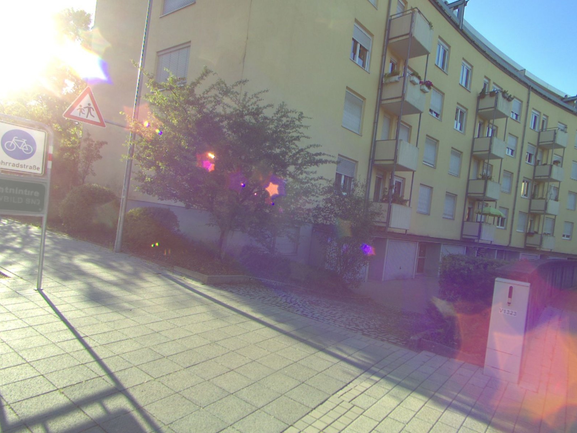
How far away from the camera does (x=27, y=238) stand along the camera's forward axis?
9543 mm

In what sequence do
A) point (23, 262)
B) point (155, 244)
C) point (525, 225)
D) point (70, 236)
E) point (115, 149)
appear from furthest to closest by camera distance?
point (525, 225) > point (115, 149) > point (70, 236) > point (155, 244) > point (23, 262)

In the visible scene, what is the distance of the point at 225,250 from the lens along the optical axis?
335 inches

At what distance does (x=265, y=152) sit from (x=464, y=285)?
6149 millimetres

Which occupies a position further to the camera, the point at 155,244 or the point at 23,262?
the point at 155,244

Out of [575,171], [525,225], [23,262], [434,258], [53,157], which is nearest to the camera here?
[53,157]

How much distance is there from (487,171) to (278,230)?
66.3 ft

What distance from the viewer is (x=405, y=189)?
1924 centimetres

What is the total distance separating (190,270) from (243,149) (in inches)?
104

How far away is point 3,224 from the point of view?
11762 mm

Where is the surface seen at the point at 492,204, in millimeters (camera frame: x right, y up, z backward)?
(15395, 855, -26210)

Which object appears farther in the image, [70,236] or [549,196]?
[549,196]

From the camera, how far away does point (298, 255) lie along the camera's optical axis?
1350 centimetres

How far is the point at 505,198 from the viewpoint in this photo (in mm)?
27174

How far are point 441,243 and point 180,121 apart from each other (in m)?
17.6

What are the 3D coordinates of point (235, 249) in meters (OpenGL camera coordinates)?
(-1.40, -0.86, -9.54)

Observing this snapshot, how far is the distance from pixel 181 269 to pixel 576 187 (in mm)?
38940

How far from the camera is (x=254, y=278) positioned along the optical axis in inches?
304

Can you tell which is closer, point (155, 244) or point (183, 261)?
point (183, 261)

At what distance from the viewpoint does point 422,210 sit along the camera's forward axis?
20933 mm

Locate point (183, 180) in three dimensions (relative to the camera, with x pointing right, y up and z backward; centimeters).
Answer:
(-217, 71, -748)

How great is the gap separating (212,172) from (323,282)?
5248 millimetres

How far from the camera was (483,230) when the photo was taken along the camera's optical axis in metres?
22.8
